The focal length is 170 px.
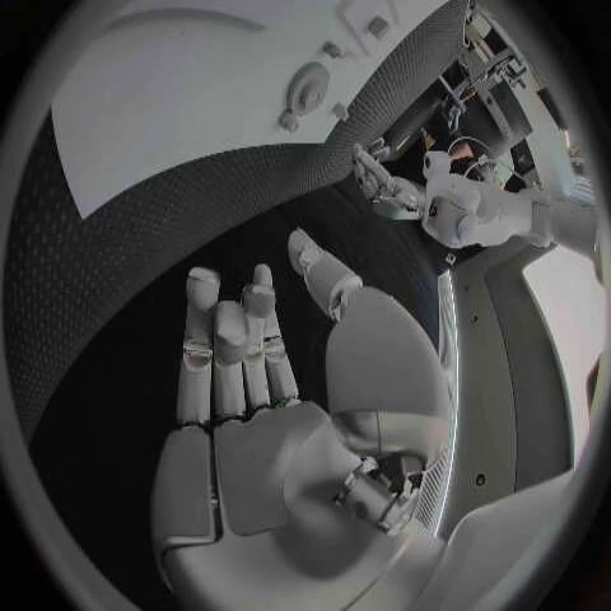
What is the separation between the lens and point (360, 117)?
305 mm

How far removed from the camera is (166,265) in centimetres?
22.1

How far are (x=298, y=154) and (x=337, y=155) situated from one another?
22.4 cm

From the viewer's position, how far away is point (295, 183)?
0.40 m

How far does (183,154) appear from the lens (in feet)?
0.38

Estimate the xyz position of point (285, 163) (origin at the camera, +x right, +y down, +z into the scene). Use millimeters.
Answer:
(-27, -212, 281)

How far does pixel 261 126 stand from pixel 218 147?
0.06 m

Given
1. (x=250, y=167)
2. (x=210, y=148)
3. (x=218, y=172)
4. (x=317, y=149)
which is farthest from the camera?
(x=317, y=149)

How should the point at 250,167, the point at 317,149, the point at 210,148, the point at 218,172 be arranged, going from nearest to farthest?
the point at 210,148 < the point at 218,172 < the point at 250,167 < the point at 317,149

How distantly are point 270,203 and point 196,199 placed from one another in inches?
8.71

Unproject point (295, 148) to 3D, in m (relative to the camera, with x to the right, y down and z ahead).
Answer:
(-0.008, -0.225, 0.260)

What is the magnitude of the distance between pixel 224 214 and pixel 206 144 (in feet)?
0.46

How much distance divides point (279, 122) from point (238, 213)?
0.16 m

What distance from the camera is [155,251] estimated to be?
0.18 m

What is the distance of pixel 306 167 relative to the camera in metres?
0.36

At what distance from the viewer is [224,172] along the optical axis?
184 millimetres

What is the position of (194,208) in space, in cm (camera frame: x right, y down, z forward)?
(-14.1, -10.3, 18.9)

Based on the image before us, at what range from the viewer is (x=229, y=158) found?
6.76 inches

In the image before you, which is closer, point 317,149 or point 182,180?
point 182,180

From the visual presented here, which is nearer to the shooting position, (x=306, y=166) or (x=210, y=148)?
(x=210, y=148)

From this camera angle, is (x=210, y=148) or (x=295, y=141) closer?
(x=210, y=148)

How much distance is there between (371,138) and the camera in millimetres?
476

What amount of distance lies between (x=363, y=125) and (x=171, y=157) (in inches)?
18.55
